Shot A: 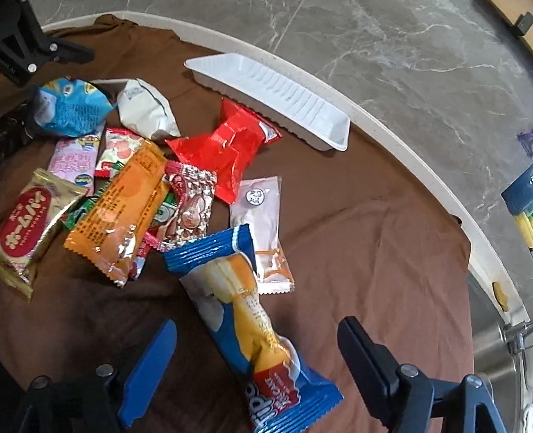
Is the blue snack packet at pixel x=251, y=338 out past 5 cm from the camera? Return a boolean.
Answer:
True
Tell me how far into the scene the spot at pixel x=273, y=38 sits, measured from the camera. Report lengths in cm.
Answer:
41.8
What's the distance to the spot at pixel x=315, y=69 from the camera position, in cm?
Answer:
43.3
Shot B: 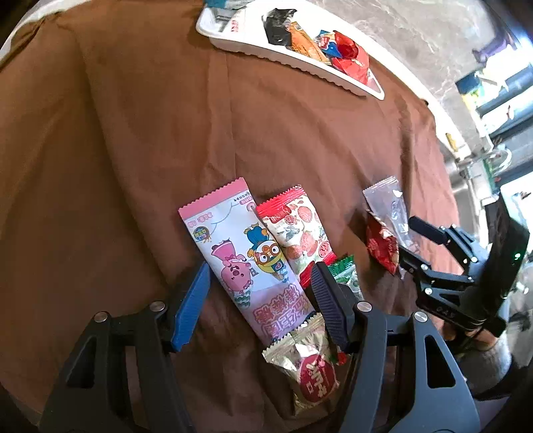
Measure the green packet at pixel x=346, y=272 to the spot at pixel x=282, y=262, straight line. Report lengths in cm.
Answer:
7.0
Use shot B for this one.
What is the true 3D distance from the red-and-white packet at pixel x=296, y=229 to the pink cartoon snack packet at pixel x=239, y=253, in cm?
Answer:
5.0
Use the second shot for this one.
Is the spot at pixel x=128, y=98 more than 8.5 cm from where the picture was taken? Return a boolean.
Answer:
True
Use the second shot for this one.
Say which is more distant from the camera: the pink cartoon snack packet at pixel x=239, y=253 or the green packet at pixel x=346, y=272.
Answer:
green packet
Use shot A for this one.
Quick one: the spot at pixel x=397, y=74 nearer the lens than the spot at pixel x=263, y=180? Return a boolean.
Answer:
False
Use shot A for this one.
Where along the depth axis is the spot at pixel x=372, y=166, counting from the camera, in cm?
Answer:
38.8
